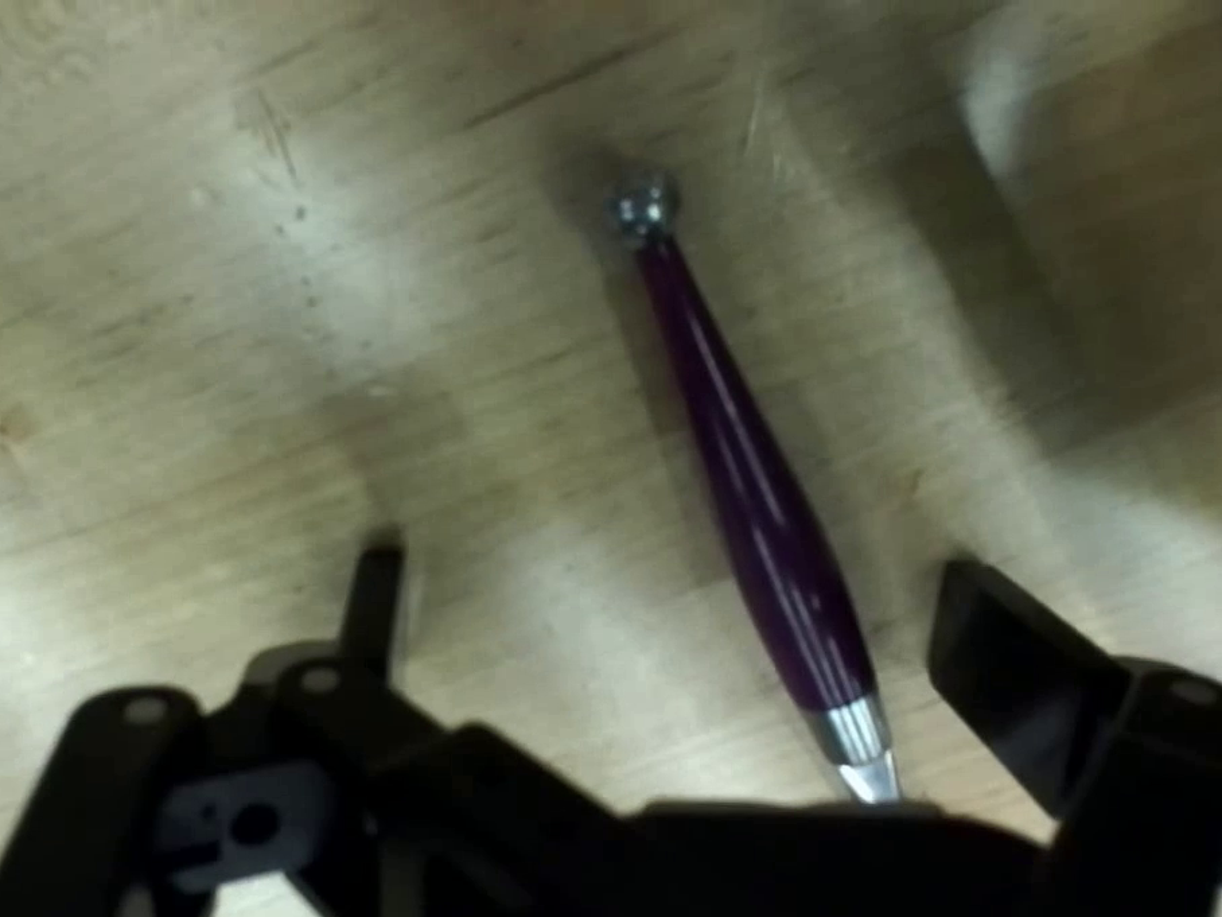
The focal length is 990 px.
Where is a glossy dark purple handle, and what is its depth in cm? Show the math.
Location: (765, 525)
Opposite edges: (715, 510), (795, 476)
Size in the image = sqrt((795 - 715)^2 + (510 - 476)^2) = 87 px
Real size: about 1.2 cm
Distance = focal length * real size / size in the image = 990 * 1.2 / 87 = 13.7 cm
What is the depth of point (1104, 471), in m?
0.15
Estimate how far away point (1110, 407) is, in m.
0.15
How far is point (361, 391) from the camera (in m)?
0.15
